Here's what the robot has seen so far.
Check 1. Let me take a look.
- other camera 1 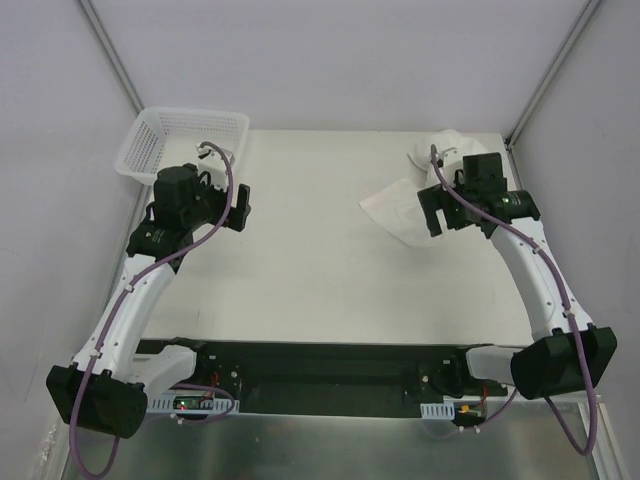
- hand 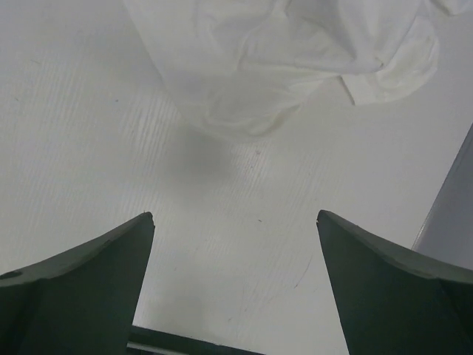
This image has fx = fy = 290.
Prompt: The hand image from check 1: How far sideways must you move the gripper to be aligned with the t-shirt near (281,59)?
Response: 5.1 cm to the right.

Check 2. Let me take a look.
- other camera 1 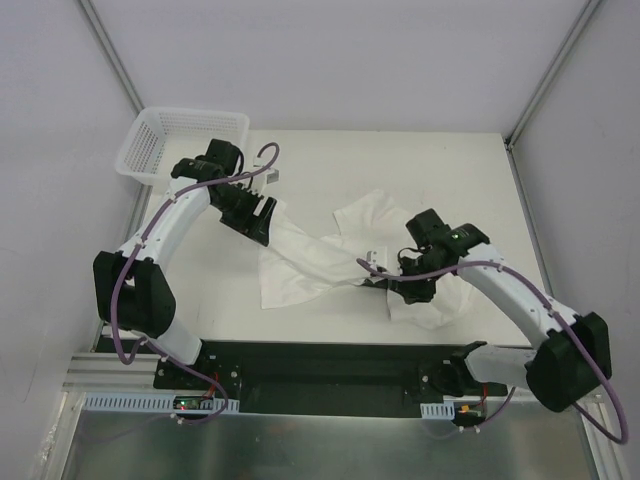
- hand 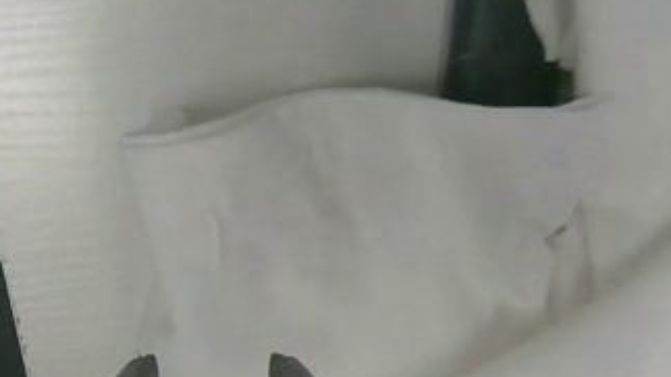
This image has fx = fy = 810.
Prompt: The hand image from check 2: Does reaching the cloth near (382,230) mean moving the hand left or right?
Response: Right.

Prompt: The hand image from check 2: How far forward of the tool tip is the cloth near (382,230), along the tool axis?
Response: 8.5 cm.

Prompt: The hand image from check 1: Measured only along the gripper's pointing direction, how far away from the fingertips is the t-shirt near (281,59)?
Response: 23.1 cm.

